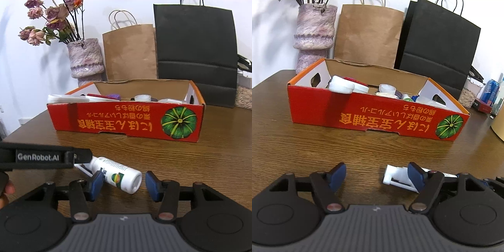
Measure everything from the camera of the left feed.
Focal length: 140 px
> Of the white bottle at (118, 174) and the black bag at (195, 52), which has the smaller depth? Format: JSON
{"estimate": "white bottle"}
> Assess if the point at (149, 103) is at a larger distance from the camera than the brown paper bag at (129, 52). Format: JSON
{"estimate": false}
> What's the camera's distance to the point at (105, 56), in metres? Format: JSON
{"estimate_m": 0.515}
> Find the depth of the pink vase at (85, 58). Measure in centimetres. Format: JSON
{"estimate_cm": 46.4}
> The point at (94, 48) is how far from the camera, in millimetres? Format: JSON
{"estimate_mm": 470}
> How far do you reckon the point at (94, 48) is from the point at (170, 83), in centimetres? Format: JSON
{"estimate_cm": 30.1}
